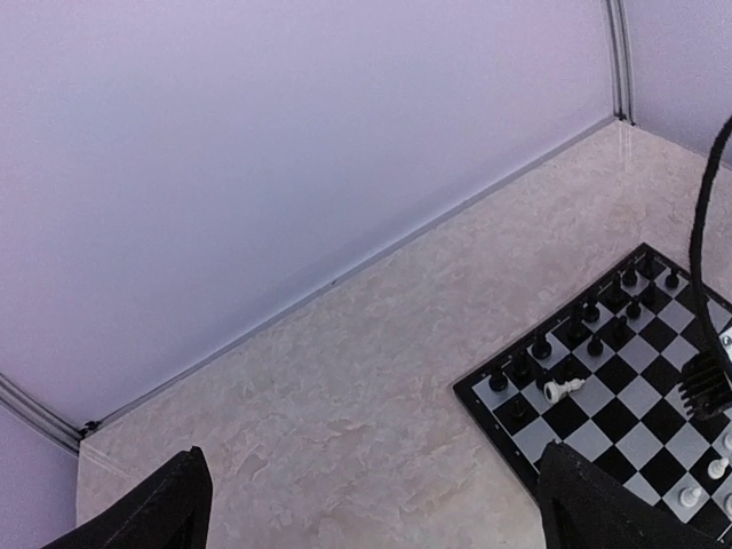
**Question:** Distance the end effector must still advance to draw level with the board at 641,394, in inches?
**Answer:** Around 5.8 inches.

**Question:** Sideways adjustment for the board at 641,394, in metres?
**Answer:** Right: 0.238 metres.

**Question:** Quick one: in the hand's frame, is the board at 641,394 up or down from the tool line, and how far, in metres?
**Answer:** Down: 0.131 metres.

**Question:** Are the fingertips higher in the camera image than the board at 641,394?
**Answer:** No.

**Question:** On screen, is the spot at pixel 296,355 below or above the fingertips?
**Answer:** Above.

